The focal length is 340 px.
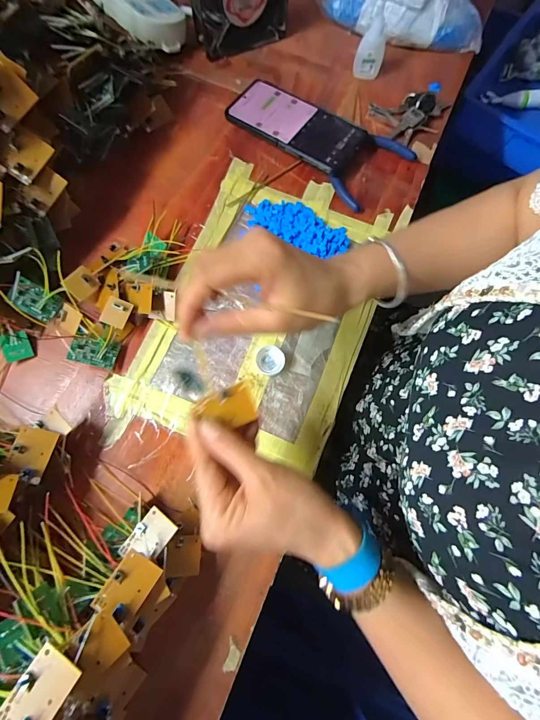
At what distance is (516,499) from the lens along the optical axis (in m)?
0.17

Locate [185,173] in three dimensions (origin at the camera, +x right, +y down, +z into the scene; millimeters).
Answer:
(-108, -238, 440)

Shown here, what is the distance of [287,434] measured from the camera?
0.35 metres

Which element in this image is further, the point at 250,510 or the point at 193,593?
the point at 193,593

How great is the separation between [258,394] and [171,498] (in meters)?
0.13

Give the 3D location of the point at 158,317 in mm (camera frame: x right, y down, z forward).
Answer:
(-122, -46, 377)

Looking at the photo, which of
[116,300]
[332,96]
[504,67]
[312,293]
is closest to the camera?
[312,293]

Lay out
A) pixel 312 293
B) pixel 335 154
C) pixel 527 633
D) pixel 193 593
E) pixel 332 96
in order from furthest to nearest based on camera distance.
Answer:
pixel 332 96 → pixel 335 154 → pixel 193 593 → pixel 312 293 → pixel 527 633

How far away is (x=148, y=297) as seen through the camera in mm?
366

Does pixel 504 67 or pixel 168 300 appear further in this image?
pixel 504 67

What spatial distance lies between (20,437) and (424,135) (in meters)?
0.59

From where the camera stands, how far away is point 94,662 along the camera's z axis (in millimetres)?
228

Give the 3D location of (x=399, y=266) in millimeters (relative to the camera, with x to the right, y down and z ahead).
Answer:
(102, -74, 273)

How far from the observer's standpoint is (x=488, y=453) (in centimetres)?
18.9

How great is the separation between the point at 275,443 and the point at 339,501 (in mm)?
103

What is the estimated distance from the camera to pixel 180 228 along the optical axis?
0.40m

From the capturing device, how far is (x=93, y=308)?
0.38m

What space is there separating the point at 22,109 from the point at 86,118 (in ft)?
0.27

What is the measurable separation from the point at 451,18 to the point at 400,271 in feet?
1.55

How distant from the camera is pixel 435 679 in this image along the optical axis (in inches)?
8.74

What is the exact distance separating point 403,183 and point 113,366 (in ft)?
1.36

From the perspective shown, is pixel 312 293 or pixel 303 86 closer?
pixel 312 293

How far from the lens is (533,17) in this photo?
825 millimetres
